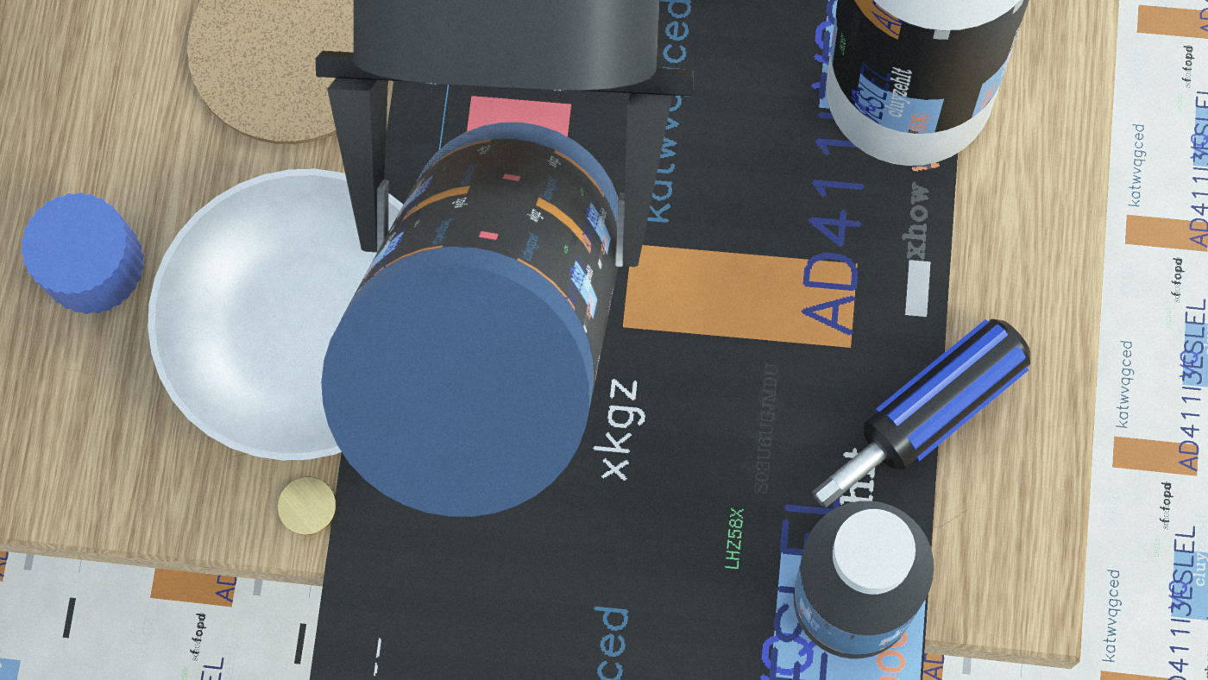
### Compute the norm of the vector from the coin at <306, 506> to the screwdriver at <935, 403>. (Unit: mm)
274 millimeters

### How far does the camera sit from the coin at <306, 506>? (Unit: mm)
948 millimeters

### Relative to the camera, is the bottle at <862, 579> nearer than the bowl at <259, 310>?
Yep

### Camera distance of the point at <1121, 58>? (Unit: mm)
1924 millimeters

